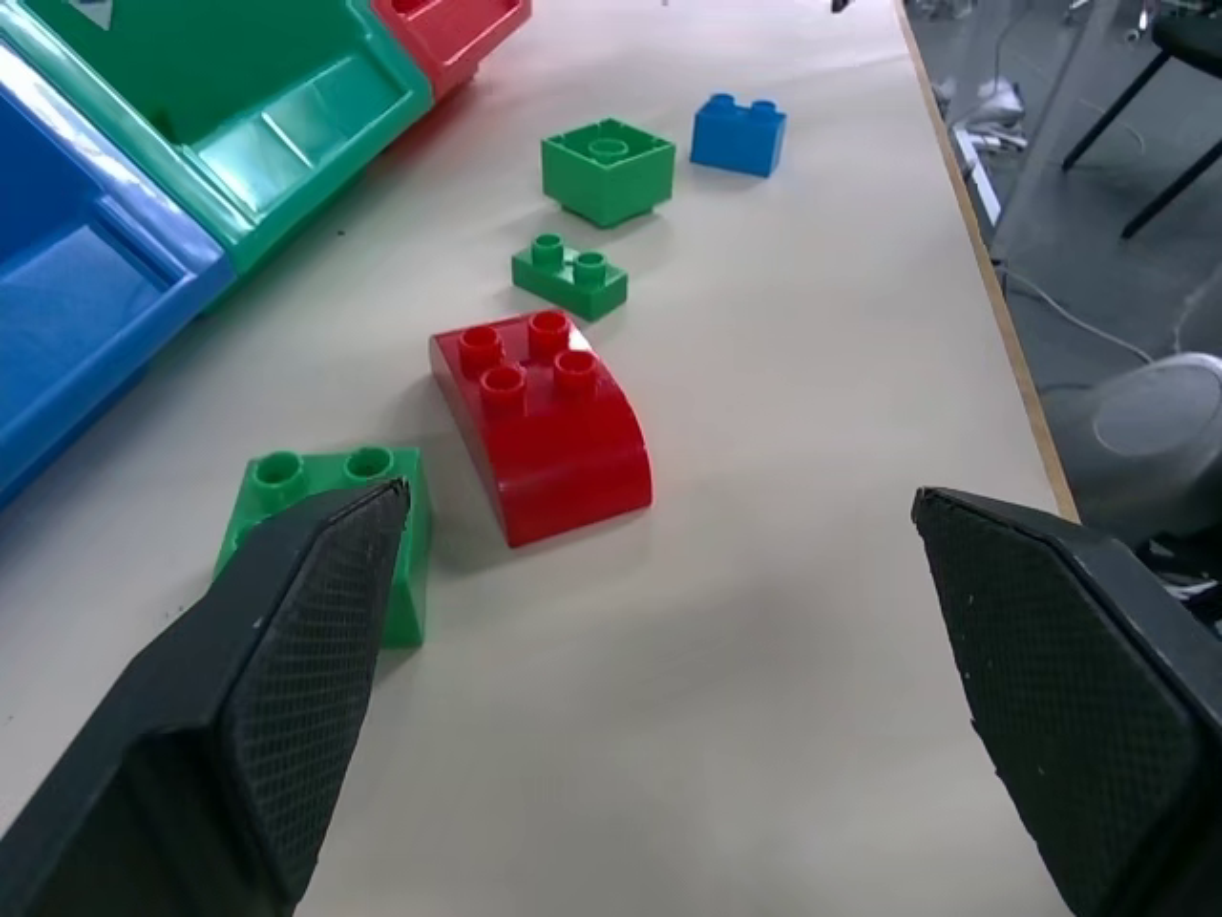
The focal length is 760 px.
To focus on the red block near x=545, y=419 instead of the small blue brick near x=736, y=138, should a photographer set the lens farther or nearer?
Nearer
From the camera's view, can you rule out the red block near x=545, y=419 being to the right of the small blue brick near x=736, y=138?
Yes
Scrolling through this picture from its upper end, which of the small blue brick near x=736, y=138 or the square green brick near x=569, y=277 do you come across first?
The small blue brick
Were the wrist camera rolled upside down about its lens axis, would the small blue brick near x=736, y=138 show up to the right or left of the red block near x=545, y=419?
Left
